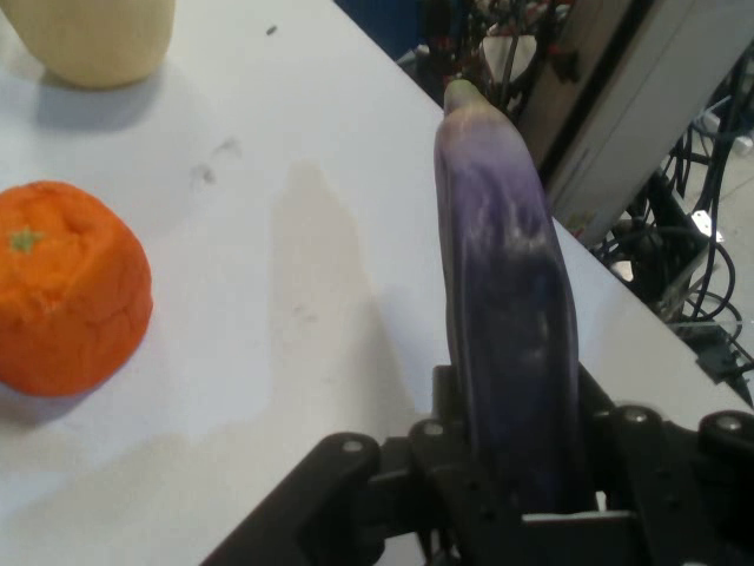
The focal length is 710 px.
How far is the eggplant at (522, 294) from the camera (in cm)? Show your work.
True size ~ 2.8 cm
Edge pixels: (446, 302), (572, 290)
Size in pixels = sqrt((572 - 446)**2 + (302 - 290)**2) = 127 px
Depth = focal length * true size / size in pixels = 710 * 2.8 / 127 = 15.7 cm
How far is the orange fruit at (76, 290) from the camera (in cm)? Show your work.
True size ~ 6.7 cm
Edge pixels: (76, 188), (76, 394)
Size in pixels = 394 - 188 = 206 px
Depth = focal length * true size / size in pixels = 710 * 6.7 / 206 = 23.1 cm
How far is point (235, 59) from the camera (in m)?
0.35
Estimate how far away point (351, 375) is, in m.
0.27
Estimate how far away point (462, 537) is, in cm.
10.1
